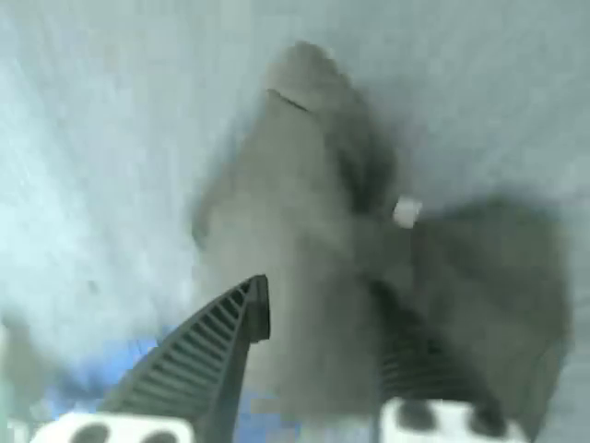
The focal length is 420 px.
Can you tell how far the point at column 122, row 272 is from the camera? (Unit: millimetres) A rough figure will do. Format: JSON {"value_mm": 255}
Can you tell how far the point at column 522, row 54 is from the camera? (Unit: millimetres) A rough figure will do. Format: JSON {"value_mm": 235}
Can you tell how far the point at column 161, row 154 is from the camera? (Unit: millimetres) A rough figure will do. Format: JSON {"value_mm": 253}
